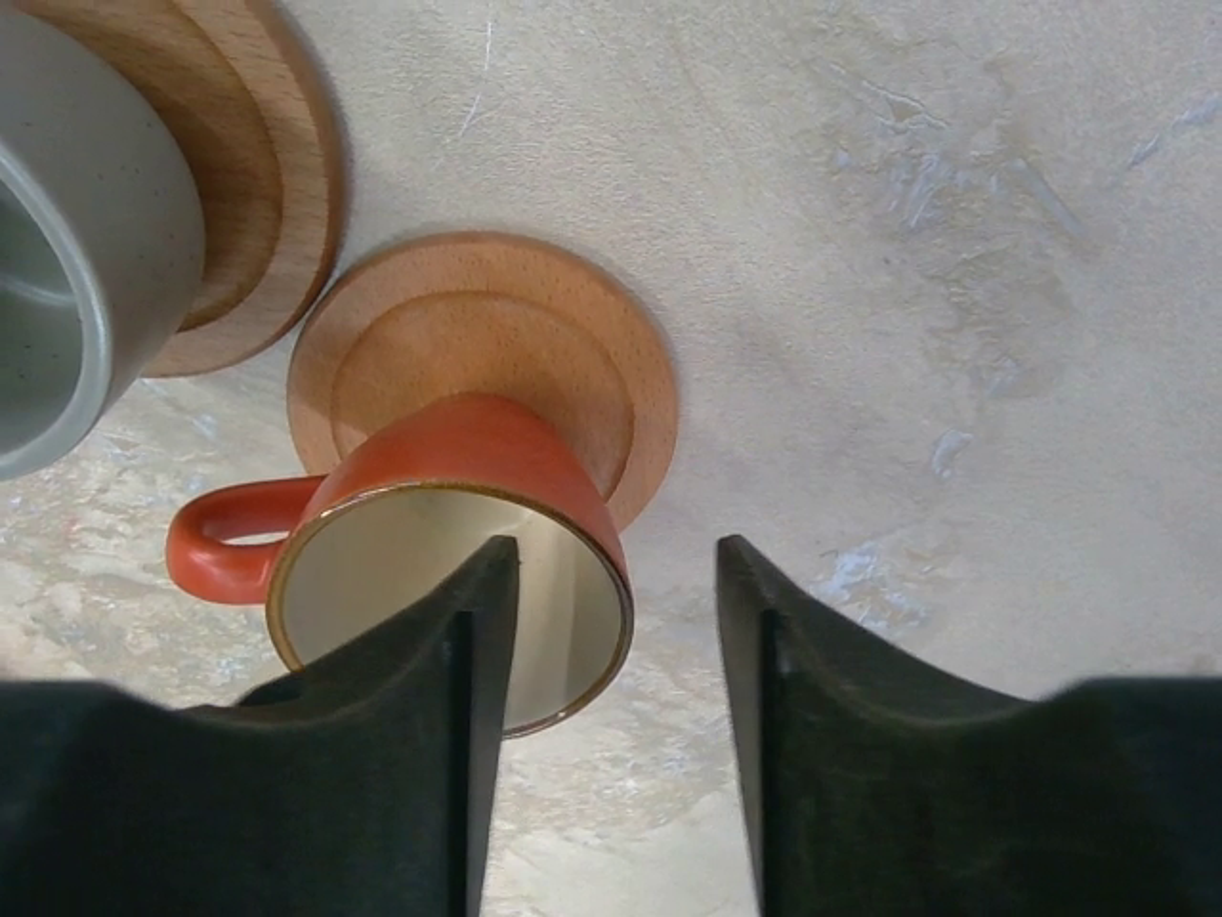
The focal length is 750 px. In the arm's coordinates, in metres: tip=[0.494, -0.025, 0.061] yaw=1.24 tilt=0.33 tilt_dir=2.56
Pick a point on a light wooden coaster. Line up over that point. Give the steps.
Light wooden coaster: pixel (493, 314)
Where the gripper would land: (617, 548)
Offset right in the image ≈ -0.024 m
Offset up in the image ≈ 0.035 m
Image right, in the arm's axes = (cos(yaw), sin(yaw)) = (cos(1.24), sin(1.24)) = (0.325, 0.946)
Image up, in the arm's axes = (-sin(yaw), cos(yaw)) = (-0.946, 0.325)
Move = offset right × image right + offset up × image up = -0.024 × (0.325, 0.946) + 0.035 × (-0.946, 0.325) = (-0.041, -0.011) m
Target = tip + move = (0.494, -0.025) + (-0.041, -0.011) = (0.453, -0.036) m
Distance to move = √((-0.041)² + (-0.011)²) = 0.042 m
Lined up to begin with (within 0.02 m)? 0.042 ≥ 0.02, so no
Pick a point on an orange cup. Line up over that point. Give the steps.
Orange cup: pixel (472, 469)
Where the gripper would land: (617, 548)
Offset right in the image ≈ -0.025 m
Offset up in the image ≈ 0.029 m
Image right, in the arm's axes = (cos(yaw), sin(yaw)) = (cos(1.24), sin(1.24)) = (0.325, 0.946)
Image up, in the arm's axes = (-sin(yaw), cos(yaw)) = (-0.946, 0.325)
Move = offset right × image right + offset up × image up = -0.025 × (0.325, 0.946) + 0.029 × (-0.946, 0.325) = (-0.036, -0.014) m
Target = tip + move = (0.494, -0.025) + (-0.036, -0.014) = (0.458, -0.039) m
Distance to move = √((-0.036)² + (-0.014)²) = 0.039 m
Lined up to begin with (within 0.02 m)? 0.039 ≥ 0.02, so no
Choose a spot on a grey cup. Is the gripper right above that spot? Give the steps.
Grey cup: pixel (100, 199)
Where the gripper would land: (617, 548)
Offset right in the image ≈ -0.072 m
Offset up in the image ≈ 0.071 m
Image right, in the arm's axes = (cos(yaw), sin(yaw)) = (cos(1.24), sin(1.24)) = (0.325, 0.946)
Image up, in the arm's axes = (-sin(yaw), cos(yaw)) = (-0.946, 0.325)
Move = offset right × image right + offset up × image up = -0.072 × (0.325, 0.946) + 0.071 × (-0.946, 0.325) = (-0.091, -0.045) m
Target = tip + move = (0.494, -0.025) + (-0.091, -0.045) = (0.403, -0.070) m
Distance to move = √((-0.091)² + (-0.045)²) = 0.102 m
Lined up (within 0.02 m)? 0.102 ≥ 0.02, so no
